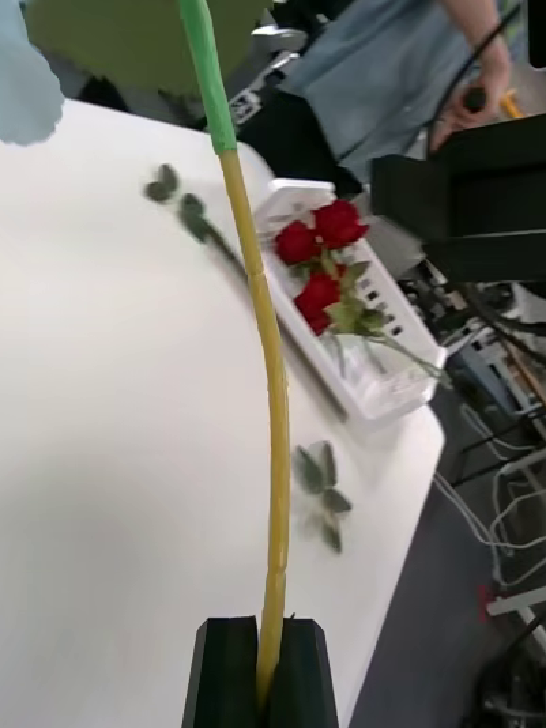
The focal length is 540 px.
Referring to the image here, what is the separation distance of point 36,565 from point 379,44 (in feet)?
4.213

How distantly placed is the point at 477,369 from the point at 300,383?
4.199m

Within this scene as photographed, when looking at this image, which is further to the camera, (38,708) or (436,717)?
(436,717)

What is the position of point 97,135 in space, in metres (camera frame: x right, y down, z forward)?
(-0.221, -0.289, 0.668)

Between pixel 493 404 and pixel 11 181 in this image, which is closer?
pixel 11 181

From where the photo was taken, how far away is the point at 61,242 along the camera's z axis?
0.513 m

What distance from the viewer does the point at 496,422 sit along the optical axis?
4389 millimetres

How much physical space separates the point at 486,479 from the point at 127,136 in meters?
3.422

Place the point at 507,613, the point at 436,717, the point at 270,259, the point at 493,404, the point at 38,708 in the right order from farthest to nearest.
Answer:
the point at 493,404 > the point at 507,613 > the point at 436,717 > the point at 270,259 > the point at 38,708

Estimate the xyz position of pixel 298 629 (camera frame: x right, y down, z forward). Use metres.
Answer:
(0.005, 0.049, 0.097)

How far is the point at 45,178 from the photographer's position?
546 millimetres

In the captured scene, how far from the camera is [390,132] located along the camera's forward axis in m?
1.341

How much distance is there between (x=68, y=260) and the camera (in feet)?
1.664

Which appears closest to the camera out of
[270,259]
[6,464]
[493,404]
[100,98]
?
[6,464]

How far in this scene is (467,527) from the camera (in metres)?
2.999

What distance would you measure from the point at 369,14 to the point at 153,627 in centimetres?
131.4

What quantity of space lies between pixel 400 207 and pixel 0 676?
1.040ft

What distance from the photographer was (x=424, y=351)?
36.46 inches

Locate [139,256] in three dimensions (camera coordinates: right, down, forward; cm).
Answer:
(-15.1, -12.2, 60.1)

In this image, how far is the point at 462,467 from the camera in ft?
11.164

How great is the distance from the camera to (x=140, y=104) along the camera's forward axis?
2169mm

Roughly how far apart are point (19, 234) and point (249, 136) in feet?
3.525

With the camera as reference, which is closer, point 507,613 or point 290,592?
point 290,592
